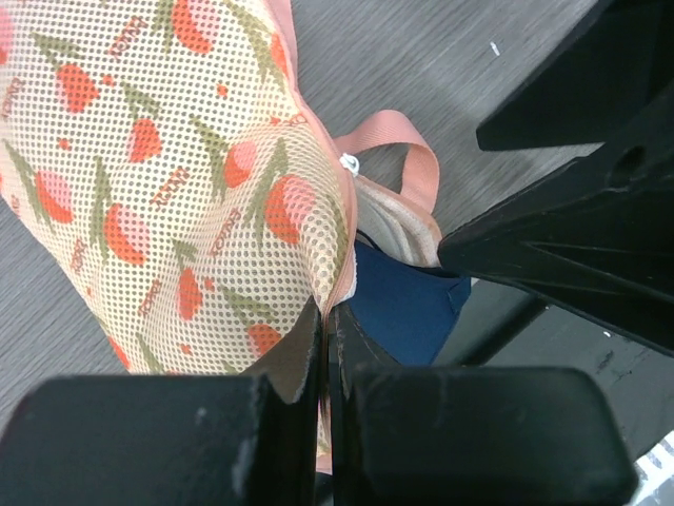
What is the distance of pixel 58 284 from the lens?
0.253 meters

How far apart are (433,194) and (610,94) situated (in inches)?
3.64

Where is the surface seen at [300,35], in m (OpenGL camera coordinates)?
(-0.022, 0.130, -0.244)

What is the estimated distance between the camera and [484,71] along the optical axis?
242 millimetres

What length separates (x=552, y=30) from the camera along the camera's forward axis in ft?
0.789

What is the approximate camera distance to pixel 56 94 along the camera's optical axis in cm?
19.4

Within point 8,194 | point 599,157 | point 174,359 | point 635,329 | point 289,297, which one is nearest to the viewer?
point 599,157

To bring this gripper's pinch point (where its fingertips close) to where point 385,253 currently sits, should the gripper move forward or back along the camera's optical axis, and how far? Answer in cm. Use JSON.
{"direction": "forward", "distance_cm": 5.6}

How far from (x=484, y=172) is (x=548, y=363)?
0.121 metres

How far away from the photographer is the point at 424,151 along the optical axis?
0.712 feet

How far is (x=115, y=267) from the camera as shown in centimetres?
19.8

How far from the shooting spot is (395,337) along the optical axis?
18.6cm

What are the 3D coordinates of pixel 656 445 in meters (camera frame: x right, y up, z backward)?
(0.193, -0.115, -0.248)

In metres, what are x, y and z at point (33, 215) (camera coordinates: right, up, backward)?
(-0.155, 0.020, -0.208)

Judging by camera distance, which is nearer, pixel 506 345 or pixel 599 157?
pixel 599 157

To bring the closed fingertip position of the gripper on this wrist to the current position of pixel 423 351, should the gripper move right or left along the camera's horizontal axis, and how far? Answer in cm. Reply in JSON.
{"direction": "right", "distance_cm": 4.2}

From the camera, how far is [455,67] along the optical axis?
0.796 feet

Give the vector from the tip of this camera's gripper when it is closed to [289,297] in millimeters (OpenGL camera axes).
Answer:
(-15, 2, -5)

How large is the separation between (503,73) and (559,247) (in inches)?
6.57

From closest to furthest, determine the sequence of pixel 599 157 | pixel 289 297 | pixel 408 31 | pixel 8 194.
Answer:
1. pixel 599 157
2. pixel 289 297
3. pixel 8 194
4. pixel 408 31

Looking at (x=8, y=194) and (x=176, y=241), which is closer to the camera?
(x=176, y=241)

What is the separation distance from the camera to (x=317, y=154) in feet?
0.551

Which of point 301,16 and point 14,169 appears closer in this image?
point 14,169

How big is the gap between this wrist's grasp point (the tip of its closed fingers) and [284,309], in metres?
0.018

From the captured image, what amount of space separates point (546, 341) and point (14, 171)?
0.305 meters

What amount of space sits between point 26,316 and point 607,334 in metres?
0.356

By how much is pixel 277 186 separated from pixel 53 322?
195 mm
